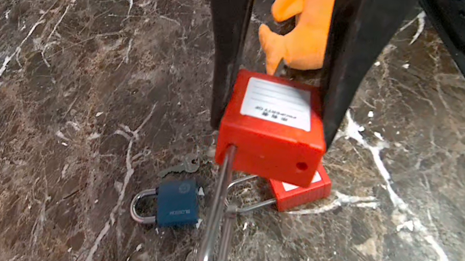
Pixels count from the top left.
Estimate the real-world distance between the blue padlock at (177, 211) and the red padlock at (270, 123). Roughly is fine.
Answer:
approximately 0.19 meters
Determine the physical width of the red padlock at (270, 123). Roughly is fine.
Answer:
approximately 0.04 meters
